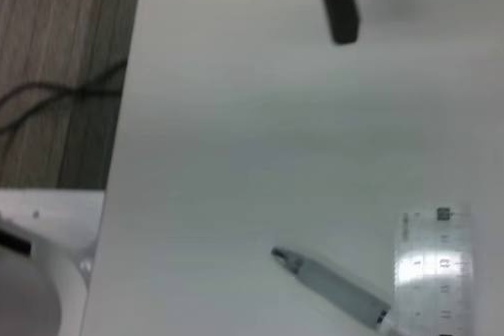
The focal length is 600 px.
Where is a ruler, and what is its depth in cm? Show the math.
Pixel: (433, 254)
Endpoints: (396, 322), (473, 320)
Size in the image = √((473 - 396)² + (322 - 320)²) = 77 px
True size ≈ 3.0 cm
Depth = focal length · true size / size in the image = 600 · 3.0 / 77 = 23.4 cm
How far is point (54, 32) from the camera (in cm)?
125.9
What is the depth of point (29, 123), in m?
1.198
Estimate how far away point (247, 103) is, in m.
0.293
